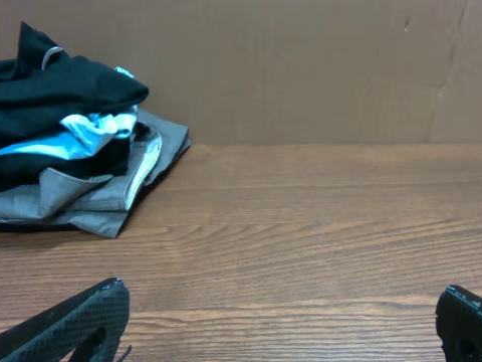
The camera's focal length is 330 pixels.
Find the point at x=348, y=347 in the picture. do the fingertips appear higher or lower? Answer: The fingertips are higher in the picture.
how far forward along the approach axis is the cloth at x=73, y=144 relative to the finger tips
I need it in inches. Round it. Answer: Estimated 10 inches.
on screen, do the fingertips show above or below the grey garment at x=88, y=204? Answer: The fingertips appear below the grey garment at x=88, y=204 in the picture.
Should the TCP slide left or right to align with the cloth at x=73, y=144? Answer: The cloth at x=73, y=144? left.
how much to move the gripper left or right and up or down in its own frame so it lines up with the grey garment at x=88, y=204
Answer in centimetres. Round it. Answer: You'd move 21 centimetres to the left and 10 centimetres down.
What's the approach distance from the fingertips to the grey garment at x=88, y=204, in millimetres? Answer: 233 millimetres ahead.
